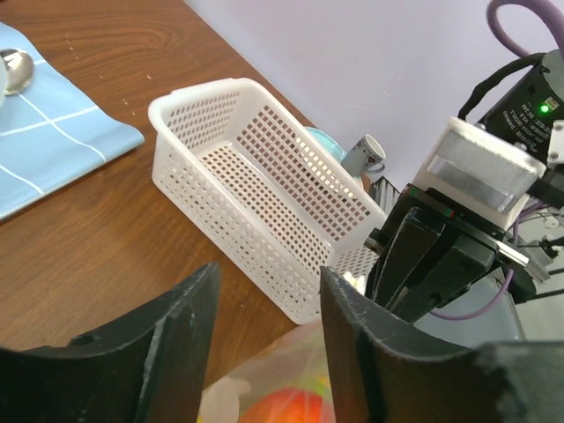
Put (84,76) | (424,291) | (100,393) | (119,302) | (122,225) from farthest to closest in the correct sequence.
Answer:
(84,76)
(122,225)
(119,302)
(424,291)
(100,393)

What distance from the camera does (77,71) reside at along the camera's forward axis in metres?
0.463

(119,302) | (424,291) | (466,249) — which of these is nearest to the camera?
(466,249)

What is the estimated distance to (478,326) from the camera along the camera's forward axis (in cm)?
79.7

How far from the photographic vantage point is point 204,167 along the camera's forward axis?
0.352 metres

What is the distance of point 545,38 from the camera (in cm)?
67.9

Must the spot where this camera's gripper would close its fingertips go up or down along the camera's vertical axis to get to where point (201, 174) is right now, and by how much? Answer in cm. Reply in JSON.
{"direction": "up", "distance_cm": 6.5}

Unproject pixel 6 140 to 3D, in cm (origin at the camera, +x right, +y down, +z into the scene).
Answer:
(-28.4, -7.4, 34.3)

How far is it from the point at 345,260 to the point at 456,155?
406 millimetres

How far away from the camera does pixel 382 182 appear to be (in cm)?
97.0

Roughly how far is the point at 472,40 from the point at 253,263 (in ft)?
2.320

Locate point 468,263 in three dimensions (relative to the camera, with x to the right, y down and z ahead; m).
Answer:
(0.102, 0.028, 0.192)

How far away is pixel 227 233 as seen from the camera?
40.5cm

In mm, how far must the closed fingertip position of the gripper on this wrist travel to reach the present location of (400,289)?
114

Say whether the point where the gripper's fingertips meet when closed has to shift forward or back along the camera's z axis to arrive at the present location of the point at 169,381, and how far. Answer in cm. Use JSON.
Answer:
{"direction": "back", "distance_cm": 6.5}

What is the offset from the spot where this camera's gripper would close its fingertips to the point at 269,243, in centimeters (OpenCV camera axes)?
(-1.1, 0.7, 21.5)

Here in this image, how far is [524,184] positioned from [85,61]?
55.6cm

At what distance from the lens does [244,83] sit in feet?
1.684

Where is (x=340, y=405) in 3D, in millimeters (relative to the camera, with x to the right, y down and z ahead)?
(15, 53, 94)

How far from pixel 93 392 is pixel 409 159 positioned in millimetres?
964

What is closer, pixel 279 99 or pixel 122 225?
pixel 122 225

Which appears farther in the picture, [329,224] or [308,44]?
[308,44]

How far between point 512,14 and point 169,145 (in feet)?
2.385

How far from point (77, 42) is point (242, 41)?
1.567 ft

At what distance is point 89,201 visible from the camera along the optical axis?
367 millimetres

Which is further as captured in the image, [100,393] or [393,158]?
[393,158]

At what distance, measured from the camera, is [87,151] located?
1.257 feet
